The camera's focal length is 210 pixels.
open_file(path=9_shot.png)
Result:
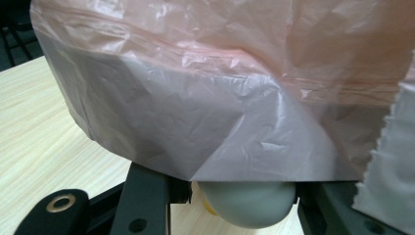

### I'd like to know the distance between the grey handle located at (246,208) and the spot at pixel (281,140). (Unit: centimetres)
2.7 cm

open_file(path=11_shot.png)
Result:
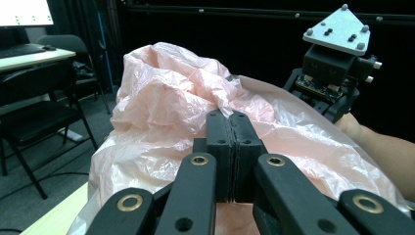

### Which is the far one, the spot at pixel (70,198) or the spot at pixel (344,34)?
the spot at pixel (70,198)

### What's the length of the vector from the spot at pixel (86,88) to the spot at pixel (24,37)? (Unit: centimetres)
71.1 cm

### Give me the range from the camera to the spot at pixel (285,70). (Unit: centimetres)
116.9 cm

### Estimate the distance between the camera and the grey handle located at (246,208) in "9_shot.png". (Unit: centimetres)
7.2 cm

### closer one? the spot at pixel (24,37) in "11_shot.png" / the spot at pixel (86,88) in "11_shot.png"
the spot at pixel (24,37) in "11_shot.png"

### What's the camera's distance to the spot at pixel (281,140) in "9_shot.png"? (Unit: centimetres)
6.2 cm

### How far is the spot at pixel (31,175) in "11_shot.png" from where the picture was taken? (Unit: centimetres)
123.6 cm

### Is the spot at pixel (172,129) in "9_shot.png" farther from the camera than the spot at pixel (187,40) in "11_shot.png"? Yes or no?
no

